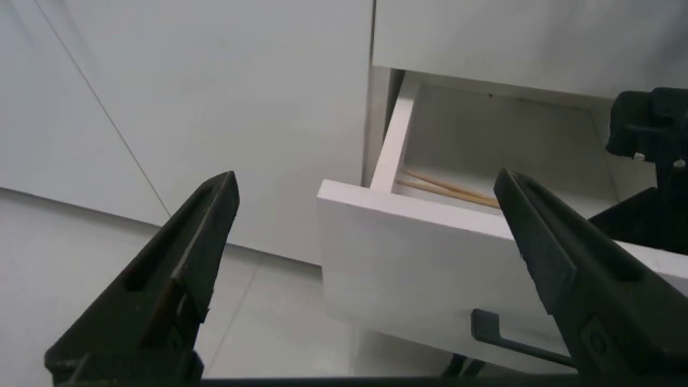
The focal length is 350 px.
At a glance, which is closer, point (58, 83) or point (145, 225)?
point (58, 83)

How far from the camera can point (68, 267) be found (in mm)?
707

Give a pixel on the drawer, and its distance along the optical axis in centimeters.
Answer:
[431,253], 25.0 centimeters

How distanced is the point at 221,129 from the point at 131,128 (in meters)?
0.141

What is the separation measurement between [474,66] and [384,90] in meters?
0.084

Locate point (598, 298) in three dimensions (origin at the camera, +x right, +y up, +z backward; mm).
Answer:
(57, -22, -76)

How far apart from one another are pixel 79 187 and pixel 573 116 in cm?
83.8

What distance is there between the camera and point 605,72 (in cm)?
27.2

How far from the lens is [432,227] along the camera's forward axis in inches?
9.03

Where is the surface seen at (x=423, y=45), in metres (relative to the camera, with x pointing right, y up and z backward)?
(0.068, 0.128, -0.292)

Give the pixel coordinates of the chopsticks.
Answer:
(452, 192)

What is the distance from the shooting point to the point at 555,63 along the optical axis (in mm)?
277

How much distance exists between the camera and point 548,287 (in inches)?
3.65

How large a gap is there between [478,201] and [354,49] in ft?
0.773

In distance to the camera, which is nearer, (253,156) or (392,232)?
(392,232)

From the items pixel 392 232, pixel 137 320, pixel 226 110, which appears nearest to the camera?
pixel 137 320

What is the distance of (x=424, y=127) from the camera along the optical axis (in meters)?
0.509

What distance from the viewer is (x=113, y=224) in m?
0.765

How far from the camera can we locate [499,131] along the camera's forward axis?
1.663ft
